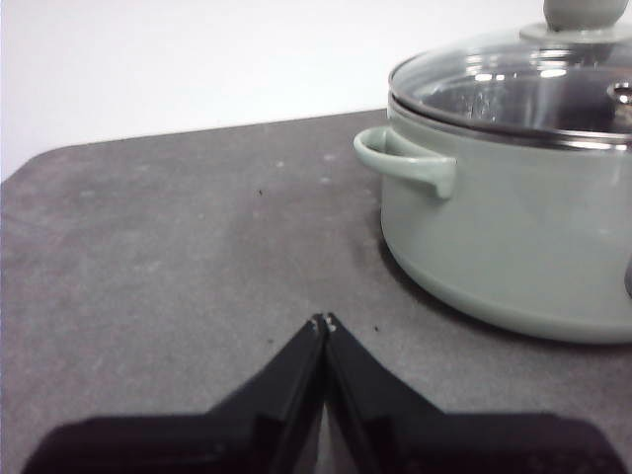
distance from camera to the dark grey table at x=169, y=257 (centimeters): 40.5
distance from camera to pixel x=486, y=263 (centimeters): 25.5
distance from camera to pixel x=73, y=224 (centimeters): 47.6
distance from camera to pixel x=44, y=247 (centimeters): 43.8
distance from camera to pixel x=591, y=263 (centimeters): 22.7
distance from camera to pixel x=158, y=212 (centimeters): 48.6
